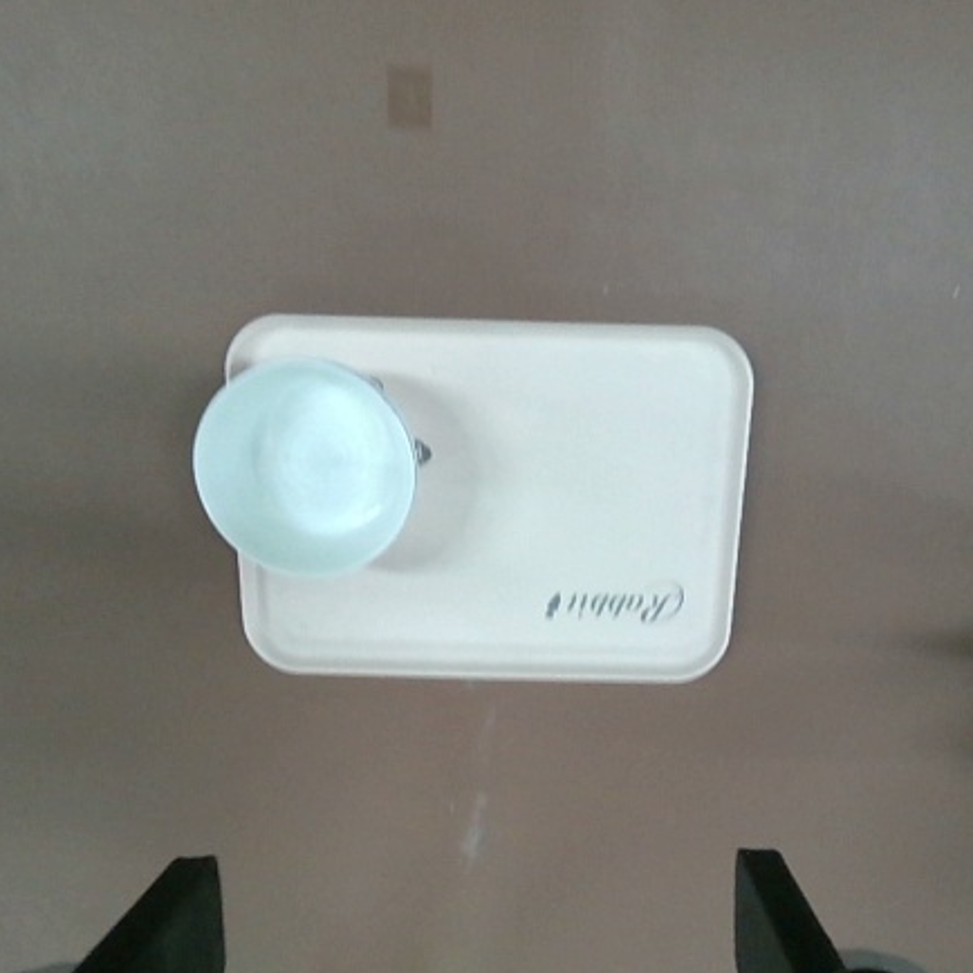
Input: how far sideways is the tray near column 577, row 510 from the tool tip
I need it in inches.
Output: 1.3 right
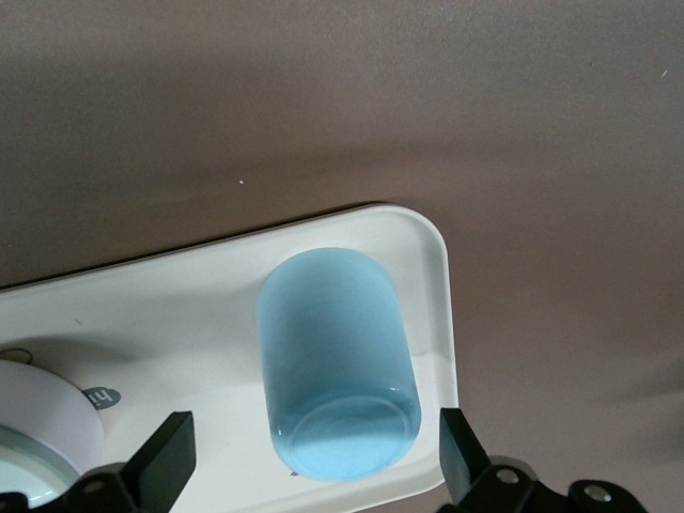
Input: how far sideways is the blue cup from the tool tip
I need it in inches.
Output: 0.3 right
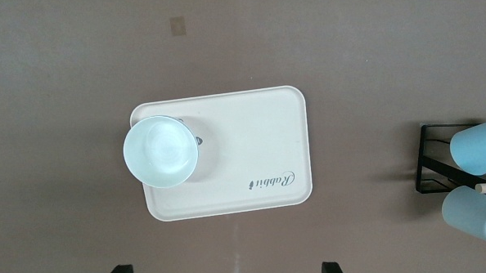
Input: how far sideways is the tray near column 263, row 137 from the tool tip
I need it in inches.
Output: 1.4 right
